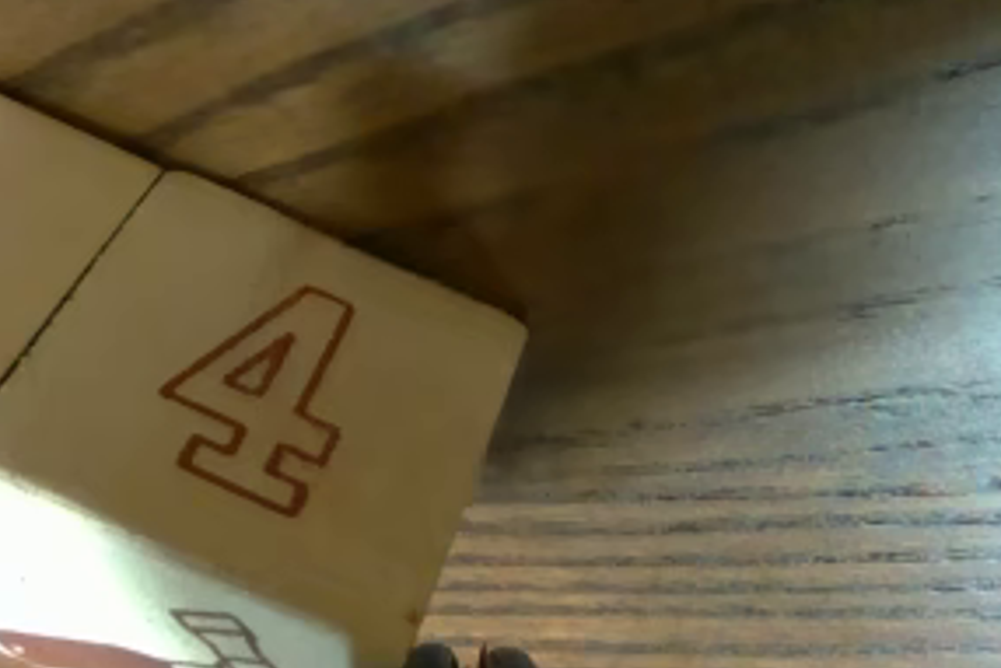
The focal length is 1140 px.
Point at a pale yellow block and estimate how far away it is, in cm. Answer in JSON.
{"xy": [229, 442], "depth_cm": 7.7}
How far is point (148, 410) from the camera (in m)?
0.077
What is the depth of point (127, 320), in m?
0.080
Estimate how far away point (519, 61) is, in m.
0.072
